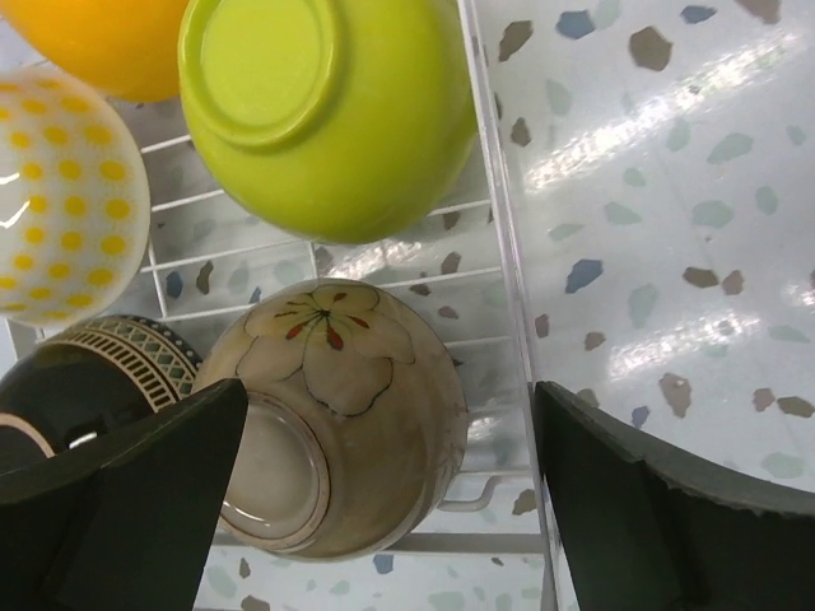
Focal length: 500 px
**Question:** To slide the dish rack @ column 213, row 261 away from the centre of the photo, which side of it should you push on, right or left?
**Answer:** Right

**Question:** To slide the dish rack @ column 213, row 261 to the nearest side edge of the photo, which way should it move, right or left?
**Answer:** Left

